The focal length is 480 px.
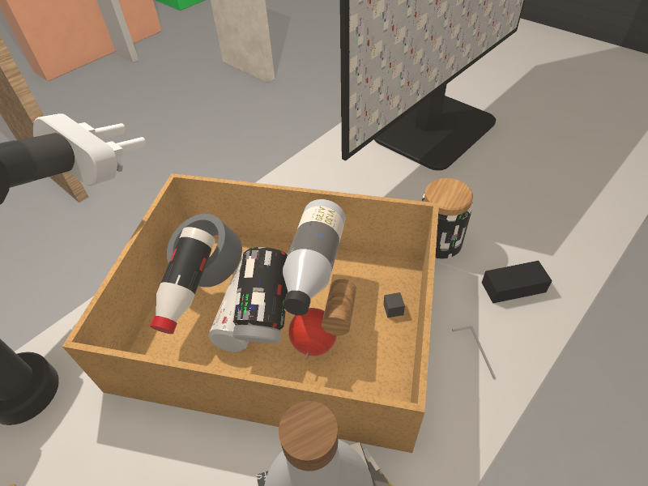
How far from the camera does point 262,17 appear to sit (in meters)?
2.23

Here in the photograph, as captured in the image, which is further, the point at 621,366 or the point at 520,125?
the point at 621,366

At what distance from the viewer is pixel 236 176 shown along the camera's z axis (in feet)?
6.52

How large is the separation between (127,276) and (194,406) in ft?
0.63

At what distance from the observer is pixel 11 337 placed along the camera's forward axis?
4.952 ft

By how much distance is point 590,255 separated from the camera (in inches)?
29.34

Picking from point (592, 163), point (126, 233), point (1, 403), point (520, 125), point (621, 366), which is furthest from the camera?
point (126, 233)

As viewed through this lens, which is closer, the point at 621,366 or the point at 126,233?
the point at 621,366

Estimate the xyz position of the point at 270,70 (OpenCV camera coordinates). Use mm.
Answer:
(-273, -874, 2429)

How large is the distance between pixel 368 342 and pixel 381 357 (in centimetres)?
2.8

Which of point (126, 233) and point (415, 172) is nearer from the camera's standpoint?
point (415, 172)

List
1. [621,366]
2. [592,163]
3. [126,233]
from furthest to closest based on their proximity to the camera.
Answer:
[126,233] → [621,366] → [592,163]

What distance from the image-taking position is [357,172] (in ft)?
2.94

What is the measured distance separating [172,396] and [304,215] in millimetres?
282

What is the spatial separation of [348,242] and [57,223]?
152.1cm

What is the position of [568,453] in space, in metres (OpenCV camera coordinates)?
(0.622, 0.535, 1.219)

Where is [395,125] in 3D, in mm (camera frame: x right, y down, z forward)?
(146, -240, 975)

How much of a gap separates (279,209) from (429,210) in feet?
0.73

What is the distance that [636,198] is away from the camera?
0.82m

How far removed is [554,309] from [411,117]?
0.49 m

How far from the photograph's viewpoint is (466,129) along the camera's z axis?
957 mm

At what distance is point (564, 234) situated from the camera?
77.6 centimetres

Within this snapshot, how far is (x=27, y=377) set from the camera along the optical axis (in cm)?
59.3
